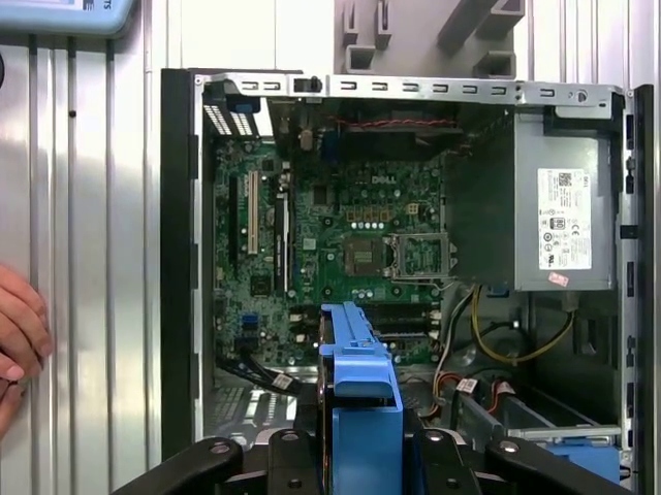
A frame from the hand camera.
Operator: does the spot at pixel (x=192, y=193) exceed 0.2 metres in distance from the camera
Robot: yes
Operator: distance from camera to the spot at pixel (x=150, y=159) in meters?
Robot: 0.448
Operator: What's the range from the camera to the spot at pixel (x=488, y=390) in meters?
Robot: 0.405
